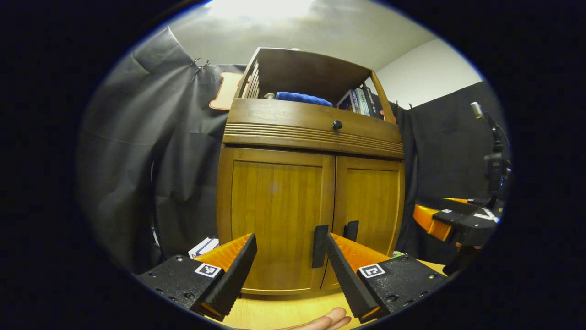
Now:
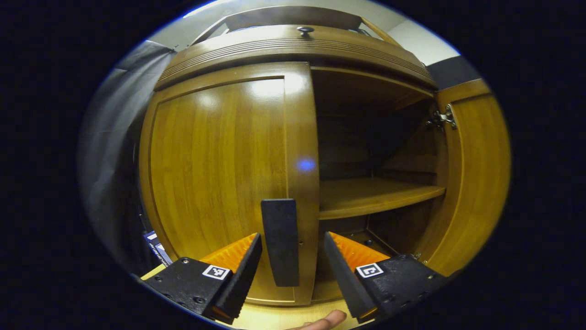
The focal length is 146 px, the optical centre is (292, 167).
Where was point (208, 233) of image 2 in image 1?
[274, 244]
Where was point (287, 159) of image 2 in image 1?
[321, 208]
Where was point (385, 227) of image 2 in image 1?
hidden
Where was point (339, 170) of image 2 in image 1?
hidden
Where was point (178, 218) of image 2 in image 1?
hidden
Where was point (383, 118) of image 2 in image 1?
hidden
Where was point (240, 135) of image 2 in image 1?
[301, 196]
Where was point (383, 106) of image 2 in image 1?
hidden
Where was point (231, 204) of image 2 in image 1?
[293, 227]
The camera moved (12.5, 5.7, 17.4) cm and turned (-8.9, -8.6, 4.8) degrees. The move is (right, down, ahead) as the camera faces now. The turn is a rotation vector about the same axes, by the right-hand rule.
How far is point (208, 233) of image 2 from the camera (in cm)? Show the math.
Match in image 1: (274, 244)
Lens distortion: too large to triangulate
Depth by eye ~ 14.3 cm
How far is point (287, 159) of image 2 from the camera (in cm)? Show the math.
Match in image 1: (321, 208)
Lens distortion: too large to triangulate
Depth by eye ~ 14.0 cm
